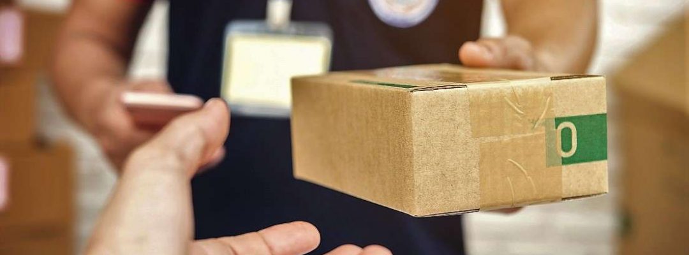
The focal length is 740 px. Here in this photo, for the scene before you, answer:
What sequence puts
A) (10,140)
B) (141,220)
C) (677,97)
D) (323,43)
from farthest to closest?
(10,140) > (677,97) > (323,43) > (141,220)

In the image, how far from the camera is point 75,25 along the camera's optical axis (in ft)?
3.67

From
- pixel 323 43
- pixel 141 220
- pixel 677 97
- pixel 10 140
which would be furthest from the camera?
pixel 10 140

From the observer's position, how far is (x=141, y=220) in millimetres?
470

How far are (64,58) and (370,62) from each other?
0.50m

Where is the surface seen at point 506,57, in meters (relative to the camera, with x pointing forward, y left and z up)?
(0.64, -0.14, 0.06)

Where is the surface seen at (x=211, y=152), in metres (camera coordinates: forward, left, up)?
(0.57, 0.10, -0.02)

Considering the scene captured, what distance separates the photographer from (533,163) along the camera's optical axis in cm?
49

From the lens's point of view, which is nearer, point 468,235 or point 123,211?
point 123,211

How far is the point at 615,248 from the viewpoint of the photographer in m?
2.06

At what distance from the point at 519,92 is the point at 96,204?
1903 mm

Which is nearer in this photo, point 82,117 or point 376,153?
point 376,153

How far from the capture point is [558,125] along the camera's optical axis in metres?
0.50

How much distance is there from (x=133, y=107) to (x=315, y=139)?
0.23 metres

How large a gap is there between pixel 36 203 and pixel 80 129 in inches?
10.9

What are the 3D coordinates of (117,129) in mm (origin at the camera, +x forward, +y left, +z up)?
(858, 265, -2)

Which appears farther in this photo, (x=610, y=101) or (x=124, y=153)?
(x=610, y=101)

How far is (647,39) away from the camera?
203 centimetres

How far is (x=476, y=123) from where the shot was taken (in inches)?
18.6

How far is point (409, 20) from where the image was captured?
2.95 ft

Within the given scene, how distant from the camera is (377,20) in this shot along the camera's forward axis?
906 millimetres

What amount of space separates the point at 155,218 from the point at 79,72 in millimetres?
660

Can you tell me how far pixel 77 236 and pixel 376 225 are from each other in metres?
1.60
